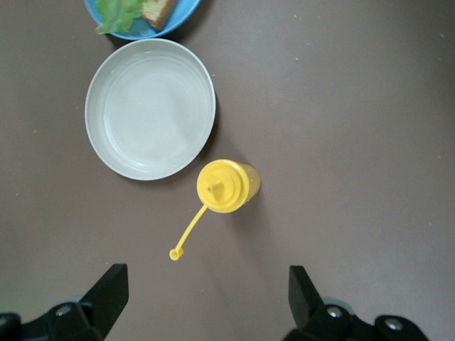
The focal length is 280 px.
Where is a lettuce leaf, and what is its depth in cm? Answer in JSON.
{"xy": [119, 13], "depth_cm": 39.5}
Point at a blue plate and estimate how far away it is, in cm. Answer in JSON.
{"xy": [141, 30], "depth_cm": 40.3}
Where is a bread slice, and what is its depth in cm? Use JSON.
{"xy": [157, 11], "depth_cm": 38.4}
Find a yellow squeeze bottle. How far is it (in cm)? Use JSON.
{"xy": [228, 182], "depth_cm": 22.7}
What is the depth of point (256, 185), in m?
0.316
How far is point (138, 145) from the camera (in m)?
0.400
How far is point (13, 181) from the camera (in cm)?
46.0
